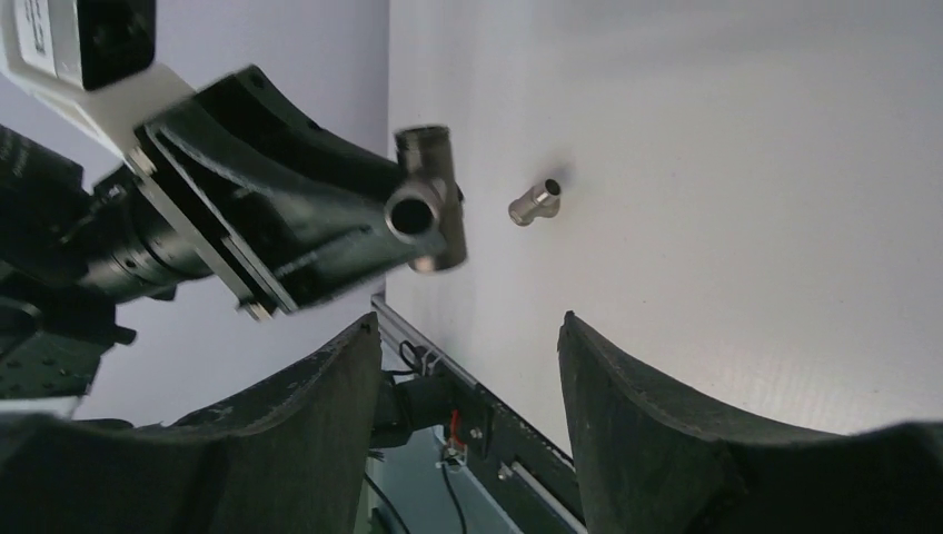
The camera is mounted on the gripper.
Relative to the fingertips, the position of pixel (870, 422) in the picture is lower.
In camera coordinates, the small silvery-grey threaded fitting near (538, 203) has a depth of 404 millimetres.
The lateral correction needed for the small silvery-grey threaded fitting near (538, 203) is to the right.
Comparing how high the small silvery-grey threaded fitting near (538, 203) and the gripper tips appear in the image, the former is higher.
